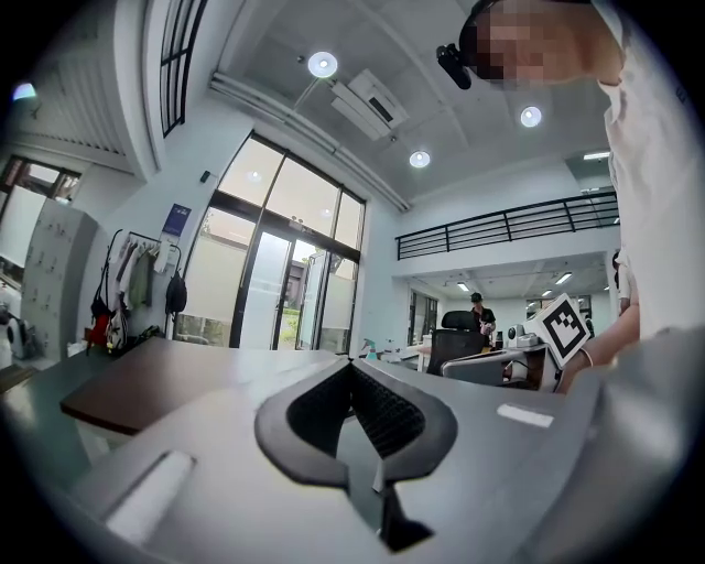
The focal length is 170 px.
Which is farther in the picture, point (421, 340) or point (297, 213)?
point (421, 340)

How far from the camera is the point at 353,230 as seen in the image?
14.429 ft

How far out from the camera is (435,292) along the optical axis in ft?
22.93

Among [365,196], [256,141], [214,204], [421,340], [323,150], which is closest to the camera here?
[214,204]

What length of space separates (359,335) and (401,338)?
195.4cm

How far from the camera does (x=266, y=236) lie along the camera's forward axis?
278.4cm

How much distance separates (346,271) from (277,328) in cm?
205.6

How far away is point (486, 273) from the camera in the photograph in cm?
419.1

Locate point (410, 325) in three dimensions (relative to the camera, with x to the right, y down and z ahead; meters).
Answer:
(2.145, 1.728, 5.951)

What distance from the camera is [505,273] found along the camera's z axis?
3859 mm

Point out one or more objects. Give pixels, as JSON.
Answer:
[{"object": "table", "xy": [165, 375]}]

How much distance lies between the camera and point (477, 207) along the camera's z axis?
3.52 metres

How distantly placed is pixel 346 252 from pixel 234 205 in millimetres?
2557

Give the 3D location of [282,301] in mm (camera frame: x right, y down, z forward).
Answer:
(-1276, 399, 2895)

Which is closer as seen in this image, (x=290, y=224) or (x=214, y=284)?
(x=214, y=284)

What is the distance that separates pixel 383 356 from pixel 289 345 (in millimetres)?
2410

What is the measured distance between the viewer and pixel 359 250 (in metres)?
4.34

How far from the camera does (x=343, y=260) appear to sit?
4.01 metres
